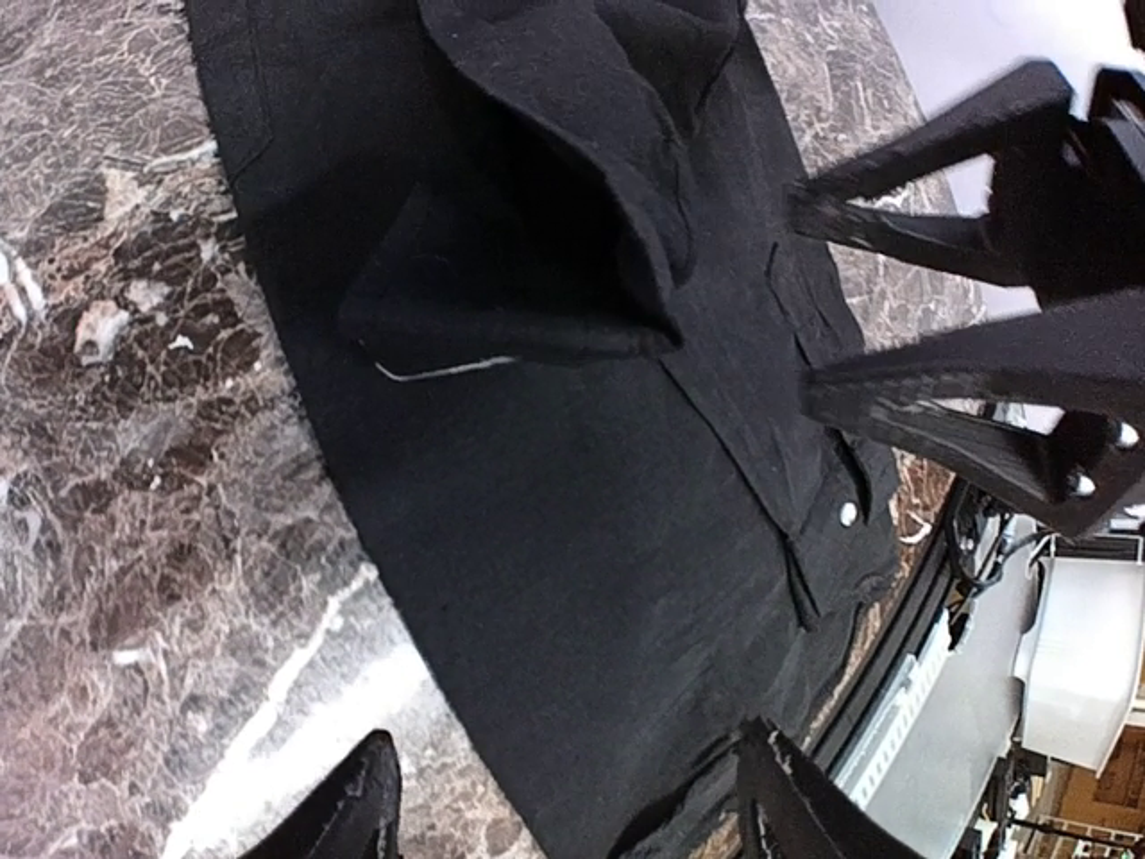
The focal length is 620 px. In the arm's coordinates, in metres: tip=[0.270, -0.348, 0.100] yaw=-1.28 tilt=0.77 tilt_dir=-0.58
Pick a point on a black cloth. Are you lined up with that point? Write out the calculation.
Black cloth: at (483, 183)
Spot straight below the gripper: (387, 636)
Offset right in the image ~ 0.027 m
Offset up in the image ~ 0.134 m
Image right, in the arm's axes = (cos(yaw), sin(yaw)) = (cos(-1.28), sin(-1.28)) = (0.287, -0.958)
Image up, in the arm's axes = (-sin(yaw), cos(yaw)) = (0.958, 0.287)
Move = offset right * image right + offset up * image up = 0.027 * (0.287, -0.958) + 0.134 * (0.958, 0.287) = (0.136, 0.013) m
New position = tip + move = (0.270, -0.348) + (0.136, 0.013) = (0.406, -0.335) m
Length of the move = sqrt(0.136**2 + 0.013**2) = 0.137 m
Lined up (within 0.02 m)? 0.137 >= 0.02, so no
